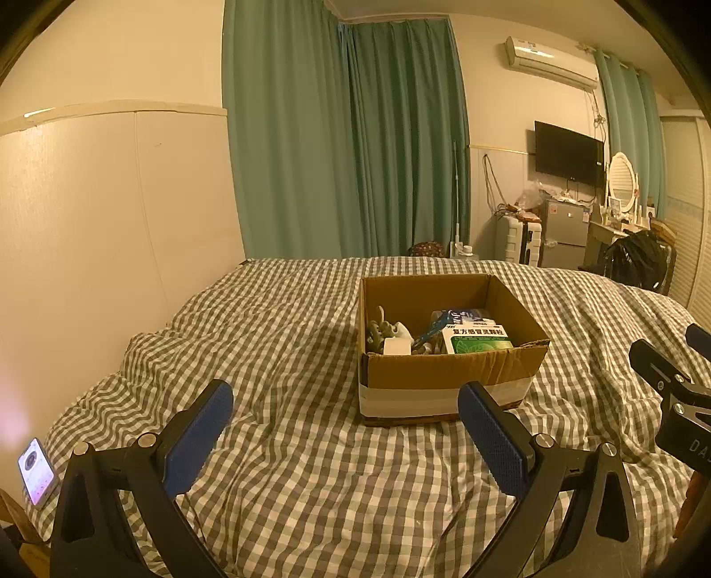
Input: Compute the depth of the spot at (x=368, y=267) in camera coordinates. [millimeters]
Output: Approximately 688 mm.
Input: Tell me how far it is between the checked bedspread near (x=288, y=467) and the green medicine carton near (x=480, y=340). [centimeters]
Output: Approximately 25.9 cm.
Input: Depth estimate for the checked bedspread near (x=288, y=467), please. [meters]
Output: Approximately 0.246 m.
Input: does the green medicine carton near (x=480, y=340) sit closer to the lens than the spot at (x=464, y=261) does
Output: Yes.
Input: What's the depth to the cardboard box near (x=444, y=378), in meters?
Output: Approximately 0.253 m.
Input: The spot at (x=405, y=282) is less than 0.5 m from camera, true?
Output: Yes.
